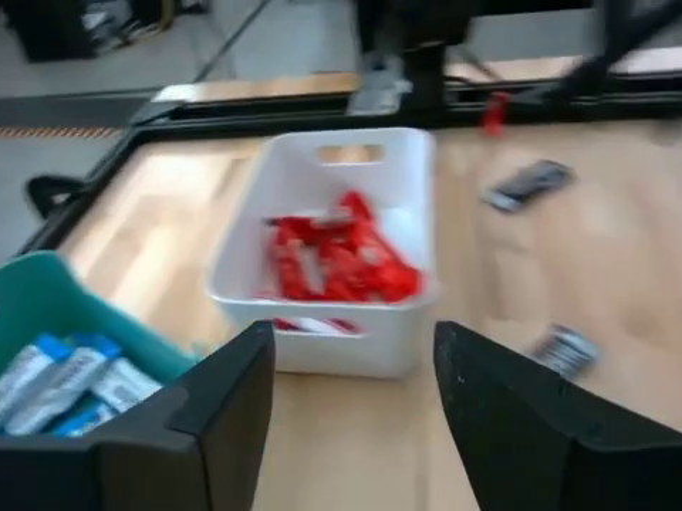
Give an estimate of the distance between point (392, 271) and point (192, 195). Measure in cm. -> About 25.9 cm.
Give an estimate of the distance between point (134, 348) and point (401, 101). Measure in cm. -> About 39.3 cm.
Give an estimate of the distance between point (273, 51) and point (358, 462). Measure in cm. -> About 327.1 cm.
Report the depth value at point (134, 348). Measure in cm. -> 31.0 cm, roughly.
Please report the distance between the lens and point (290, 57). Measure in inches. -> It's 118.5 in away.
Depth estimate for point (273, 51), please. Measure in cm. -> About 312.8 cm.
